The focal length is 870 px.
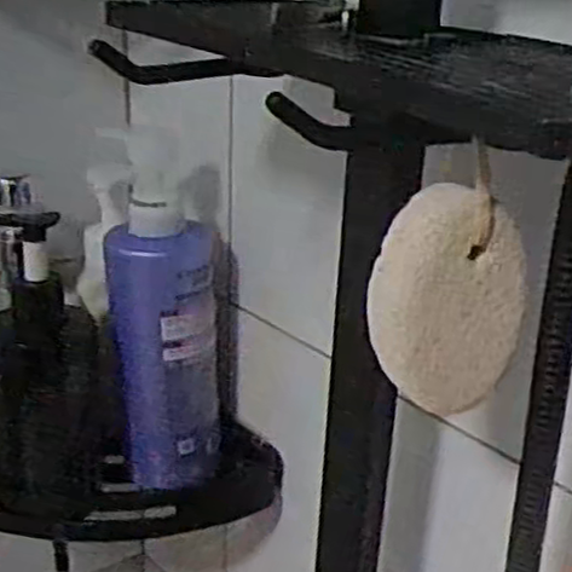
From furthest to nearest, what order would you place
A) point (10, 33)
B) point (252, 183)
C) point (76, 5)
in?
point (76, 5)
point (252, 183)
point (10, 33)

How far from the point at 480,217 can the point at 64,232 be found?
0.34 metres

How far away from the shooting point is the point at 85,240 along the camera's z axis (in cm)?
60.9

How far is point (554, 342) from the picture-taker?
31.2 cm

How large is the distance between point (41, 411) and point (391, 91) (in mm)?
329

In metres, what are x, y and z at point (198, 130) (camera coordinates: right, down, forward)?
(-0.055, -0.098, 0.555)

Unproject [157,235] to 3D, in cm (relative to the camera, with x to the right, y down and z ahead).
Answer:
(-8.0, -3.2, 54.9)

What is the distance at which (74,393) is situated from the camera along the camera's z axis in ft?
1.90

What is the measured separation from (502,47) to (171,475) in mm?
383

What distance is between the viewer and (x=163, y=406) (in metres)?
0.58

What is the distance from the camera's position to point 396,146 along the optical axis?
0.37 meters

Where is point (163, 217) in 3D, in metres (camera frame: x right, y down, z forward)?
(-0.076, -0.043, 0.548)

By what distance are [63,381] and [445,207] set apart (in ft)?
1.11

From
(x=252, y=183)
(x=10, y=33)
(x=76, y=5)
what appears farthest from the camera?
(x=76, y=5)

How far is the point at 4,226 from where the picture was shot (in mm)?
543

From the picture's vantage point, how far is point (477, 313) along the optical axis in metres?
0.31

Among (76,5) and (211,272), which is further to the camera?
(76,5)

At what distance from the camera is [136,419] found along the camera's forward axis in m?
0.58

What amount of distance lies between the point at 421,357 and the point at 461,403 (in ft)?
0.10

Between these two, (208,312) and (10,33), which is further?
(208,312)

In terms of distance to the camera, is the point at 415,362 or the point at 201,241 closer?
the point at 415,362

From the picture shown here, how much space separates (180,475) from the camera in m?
0.60

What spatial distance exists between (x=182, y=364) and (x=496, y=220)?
0.31 meters
